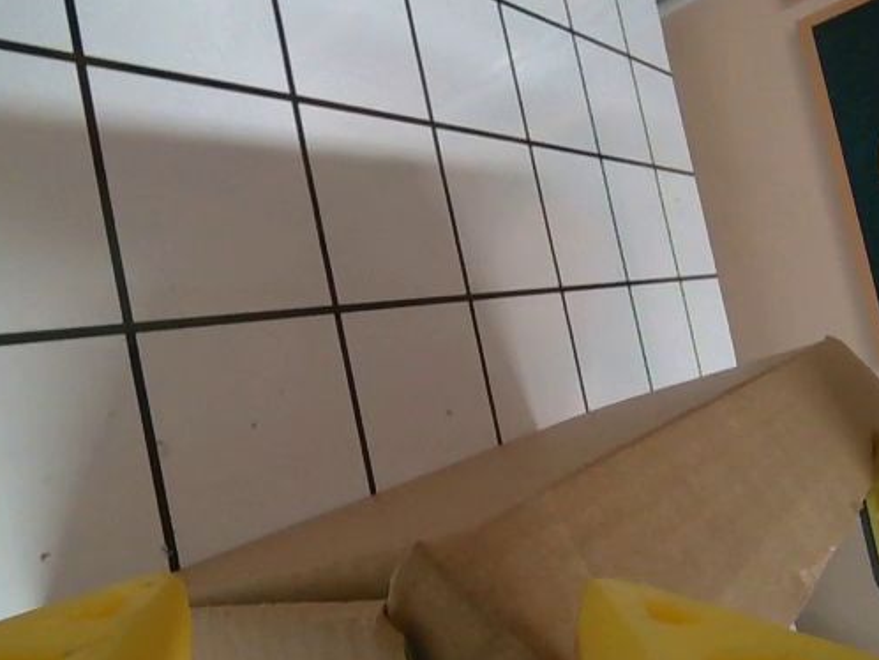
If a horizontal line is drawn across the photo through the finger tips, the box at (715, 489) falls above it.
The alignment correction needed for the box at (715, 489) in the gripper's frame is 7 centimetres right and 2 centimetres down.
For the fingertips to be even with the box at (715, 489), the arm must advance 6 centimetres.
